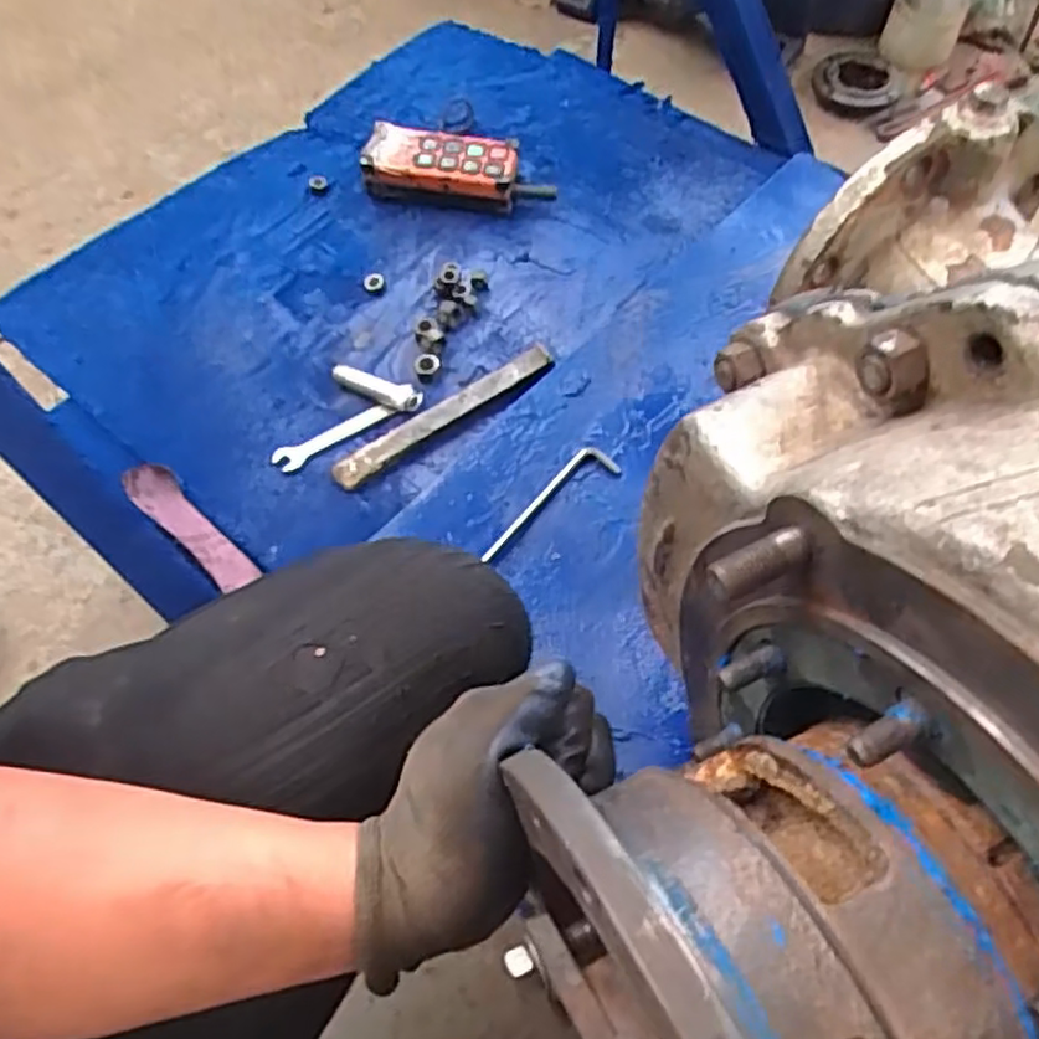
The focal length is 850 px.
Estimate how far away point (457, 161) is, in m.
0.88
